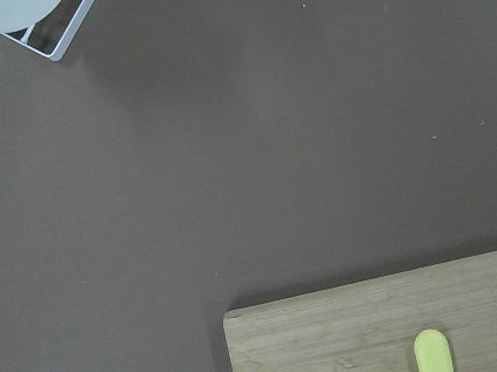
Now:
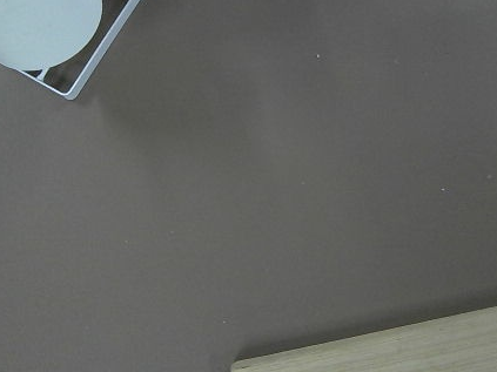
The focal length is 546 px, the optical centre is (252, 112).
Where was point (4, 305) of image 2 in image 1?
[3, 264]
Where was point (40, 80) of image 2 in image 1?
[24, 43]
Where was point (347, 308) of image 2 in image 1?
[337, 257]
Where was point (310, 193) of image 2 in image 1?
[299, 145]
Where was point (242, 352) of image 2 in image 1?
[235, 302]
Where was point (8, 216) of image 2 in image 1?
[2, 178]
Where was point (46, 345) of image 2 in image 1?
[45, 300]
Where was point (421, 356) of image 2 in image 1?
[411, 302]
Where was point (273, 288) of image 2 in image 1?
[263, 240]
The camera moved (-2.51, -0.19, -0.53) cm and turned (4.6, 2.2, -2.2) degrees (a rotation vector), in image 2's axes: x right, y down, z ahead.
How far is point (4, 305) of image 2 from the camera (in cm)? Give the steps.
Match in image 1: (3, 264)
Lens distortion: small
With the camera's turn undone = (3, 264) rotated by (-4.6, -2.2, 2.2) degrees = (-36, 305)
Shift in x = -36 - 4 = -40 px
Pixels from centre = -36 - 252 = -288 px
Depth = (focal length * move right - pixels from centre * move ahead) / shift = (546 * (-2.51) - (-288) * (-0.53)) / (-40) = (-1370.46 - 152.64) / (-40) = -1523.1 / (-40) = 38.1 cm
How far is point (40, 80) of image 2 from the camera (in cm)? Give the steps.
Match in image 1: (24, 43)
Lens distortion: small
With the camera's turn undone = (24, 43) rotated by (-4.6, -2.2, 2.2) degrees = (3, 77)
Shift in x = 3 - 40 = -37 px
Pixels from centre = 3 - 252 = -249 px
Depth = (focal length * move right - pixels from centre * move ahead) / shift = (546 * (-2.51) - (-249) * (-0.53)) / (-37) = (-1370.46 - 131.97) / (-37) = -1502.43 / (-37) = 40.6 cm
